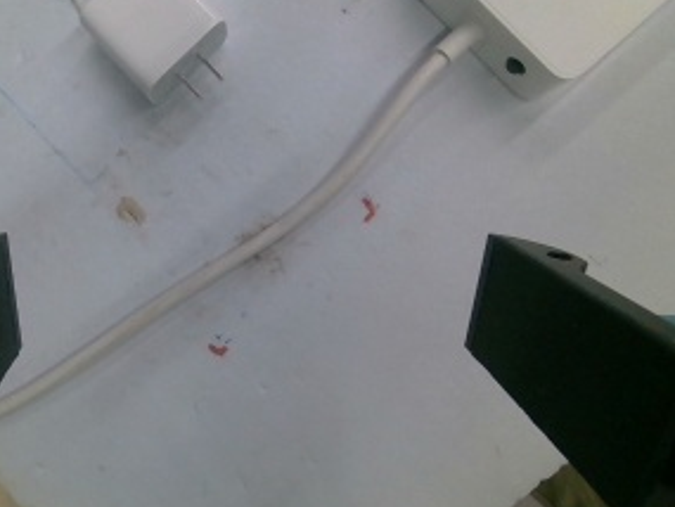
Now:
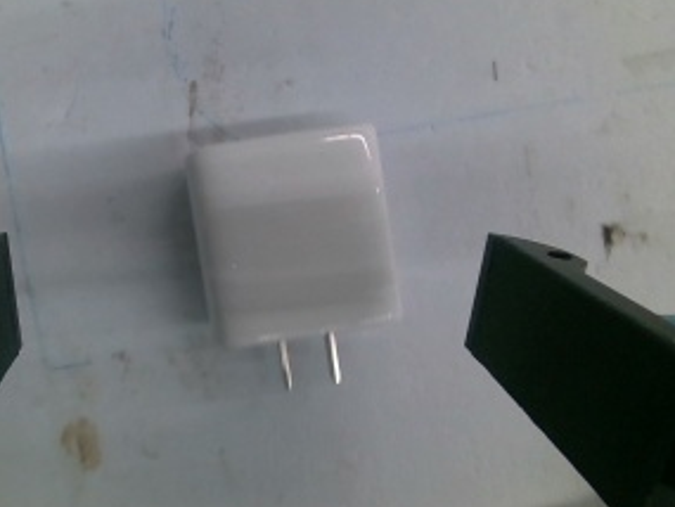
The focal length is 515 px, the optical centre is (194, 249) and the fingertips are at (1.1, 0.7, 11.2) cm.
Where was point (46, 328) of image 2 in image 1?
[76, 164]
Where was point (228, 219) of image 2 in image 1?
[117, 34]
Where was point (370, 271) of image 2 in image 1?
[198, 14]
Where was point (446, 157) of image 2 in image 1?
out of view
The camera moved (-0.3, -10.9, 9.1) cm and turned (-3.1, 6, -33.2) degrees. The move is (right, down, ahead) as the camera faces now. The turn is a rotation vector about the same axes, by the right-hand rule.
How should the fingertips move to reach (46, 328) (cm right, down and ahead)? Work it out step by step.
In image 1: (76, 164)
Lens distortion: small
Corrected for the turn = (76, 164) rotated by (3.1, -6, 33.2) degrees = (96, 66)
Disparity in y = 66 − 328 = -262 px
Pixels from centre = 66 − 249 = -183 px
Depth = (focal length × move down − pixels from centre × move ahead) ÷ disparity = (515 × (-10.9) − (-183) × 9.1) ÷ (-262) = (-5613.5 − (-1665.3)) ÷ (-262) = -3948.2 ÷ (-262) = 15.1 cm
Right of the camera = (x − centre x) × depth ÷ focal length = (46 − 194) × 15.1 ÷ 515 = -4.3 cm
Down from the camera = (y − centre y) × depth ÷ focal length = (328 − 249) × 15.1 ÷ 515 = 2.3 cm
Offset = (right, down, depth) − fingertips = (-4.3, 2.3, 15.1) − (1.1, 0.7, 11.2) = (-5.4, 1.6, 3.9) cm
Between the fingers? no
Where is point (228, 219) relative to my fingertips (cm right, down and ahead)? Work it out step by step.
In image 1: (117, 34)
Lens distortion: small
Corrected for the turn = (117, 34) rotated by (3.1, -6, 33.2) degrees = (205, -23)
Disparity in y = -23 − 219 = -242 px
Pixels from centre = -23 − 249 = -272 px
Depth = (focal length × move down − pixels from centre × move ahead) ÷ disparity = (515 × (-10.9) − (-272) × 9.1) ÷ (-242) = (-5613.5 − (-2475.2)) ÷ (-242) = -3138.3 ÷ (-242) = 13.0 cm
Right of the camera = (x − centre x) × depth ÷ focal length = (228 − 194) × 13.0 ÷ 515 = 0.9 cm
Down from the camera = (y − centre y) × depth ÷ focal length = (219 − 249) × 13.0 ÷ 515 = -0.8 cm
Offset = (right, down, depth) − fingertips = (0.9, -0.8, 13.0) − (1.1, 0.7, 11.2) = (-0.2, -1.5, 1.8) cm
Between the fingers? no
